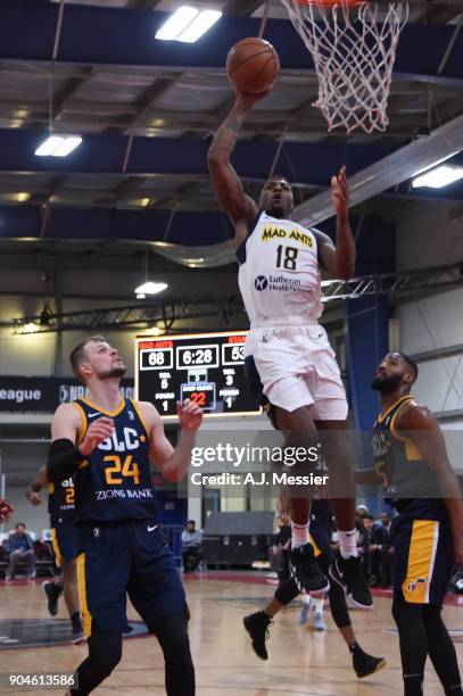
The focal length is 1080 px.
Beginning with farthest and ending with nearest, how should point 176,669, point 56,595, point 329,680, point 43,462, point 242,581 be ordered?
point 43,462 > point 242,581 > point 56,595 > point 329,680 > point 176,669

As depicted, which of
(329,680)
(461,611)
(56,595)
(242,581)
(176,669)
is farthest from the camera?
(242,581)

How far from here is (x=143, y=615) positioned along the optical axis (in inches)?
208

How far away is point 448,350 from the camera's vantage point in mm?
25391

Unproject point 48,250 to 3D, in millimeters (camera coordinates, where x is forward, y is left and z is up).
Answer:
(30750, 5209, 2766)

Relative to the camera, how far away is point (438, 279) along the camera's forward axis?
25.4 m

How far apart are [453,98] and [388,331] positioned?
9.95m

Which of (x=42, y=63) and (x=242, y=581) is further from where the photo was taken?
(x=242, y=581)

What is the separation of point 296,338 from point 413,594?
5.18ft

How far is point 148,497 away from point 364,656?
9.02 ft

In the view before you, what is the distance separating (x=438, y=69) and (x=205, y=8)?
3238 millimetres

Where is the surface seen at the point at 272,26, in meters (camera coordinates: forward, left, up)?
(13.42, -0.51, 3.99)

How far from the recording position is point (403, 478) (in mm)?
6191

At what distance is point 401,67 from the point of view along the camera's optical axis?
45.5 ft

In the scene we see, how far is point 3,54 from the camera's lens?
12.9 metres

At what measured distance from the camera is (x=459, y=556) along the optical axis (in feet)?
19.3

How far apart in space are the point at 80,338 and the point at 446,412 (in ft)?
38.1

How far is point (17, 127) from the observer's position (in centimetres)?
1936

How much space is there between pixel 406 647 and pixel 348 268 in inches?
82.3

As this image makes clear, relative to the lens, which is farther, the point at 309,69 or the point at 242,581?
the point at 242,581

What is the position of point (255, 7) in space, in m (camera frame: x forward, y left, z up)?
(14.52, -0.32, 4.58)

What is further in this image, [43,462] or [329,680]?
[43,462]

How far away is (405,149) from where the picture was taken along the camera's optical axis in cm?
1622
